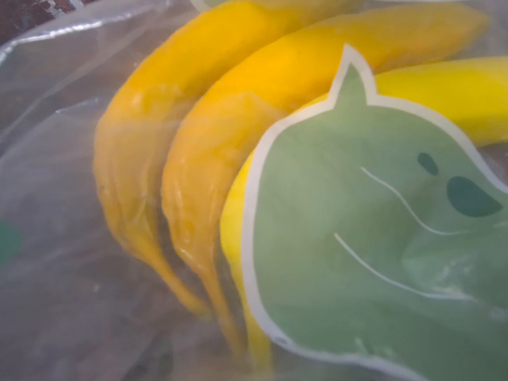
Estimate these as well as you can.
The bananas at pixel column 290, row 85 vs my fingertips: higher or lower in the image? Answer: higher
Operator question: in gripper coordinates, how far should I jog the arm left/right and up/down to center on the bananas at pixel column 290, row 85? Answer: right: 1.8 centimetres, then up: 6.5 centimetres
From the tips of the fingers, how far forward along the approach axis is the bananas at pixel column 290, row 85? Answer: 6.5 centimetres
